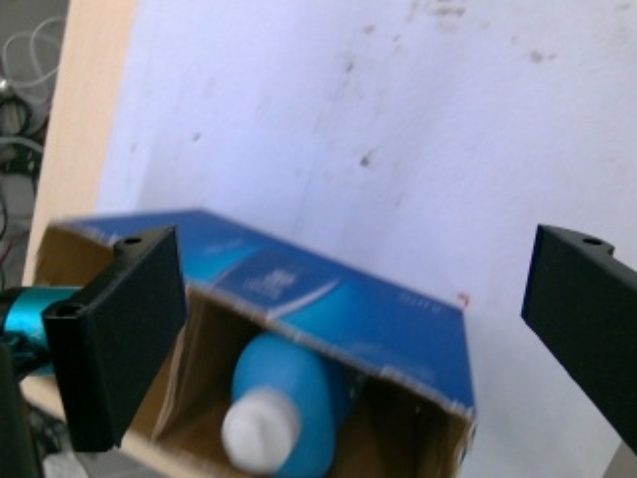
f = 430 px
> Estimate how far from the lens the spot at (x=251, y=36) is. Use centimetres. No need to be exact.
37
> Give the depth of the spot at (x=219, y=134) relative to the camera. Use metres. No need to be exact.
0.38
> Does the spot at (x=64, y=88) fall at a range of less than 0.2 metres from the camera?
No.
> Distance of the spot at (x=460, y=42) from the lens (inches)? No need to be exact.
13
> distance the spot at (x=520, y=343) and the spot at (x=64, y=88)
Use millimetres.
495
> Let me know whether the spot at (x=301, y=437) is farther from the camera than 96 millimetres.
Yes.
